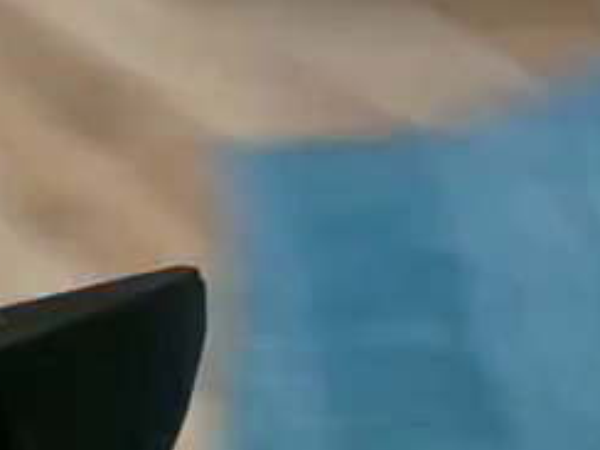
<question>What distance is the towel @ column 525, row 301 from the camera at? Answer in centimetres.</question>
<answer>Roughly 27.3 cm.</answer>
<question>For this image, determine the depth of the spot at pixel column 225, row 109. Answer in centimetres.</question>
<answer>Roughly 33.5 cm.</answer>
